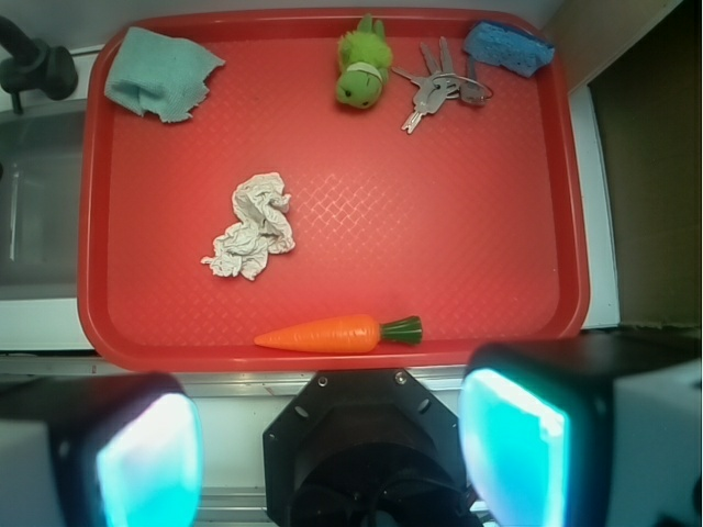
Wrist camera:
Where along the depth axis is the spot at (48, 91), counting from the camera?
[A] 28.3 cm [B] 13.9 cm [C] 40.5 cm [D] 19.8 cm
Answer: A
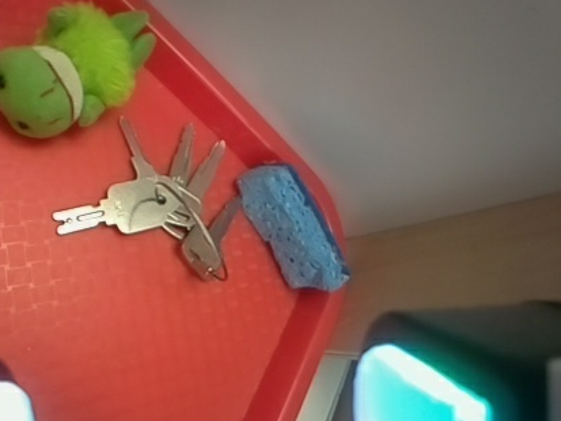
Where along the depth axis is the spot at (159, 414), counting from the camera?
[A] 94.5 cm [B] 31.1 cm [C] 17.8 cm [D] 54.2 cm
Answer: C
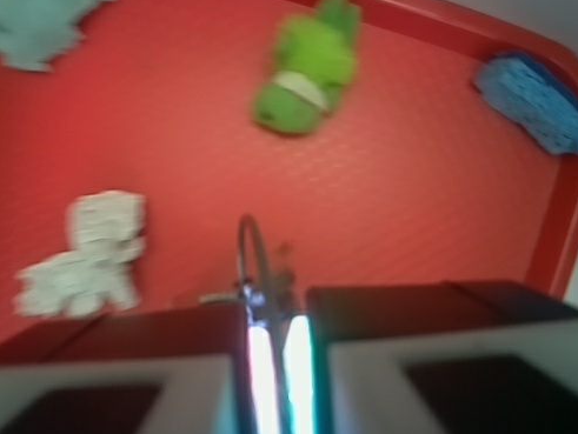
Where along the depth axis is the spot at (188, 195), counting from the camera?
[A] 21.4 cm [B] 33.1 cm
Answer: A
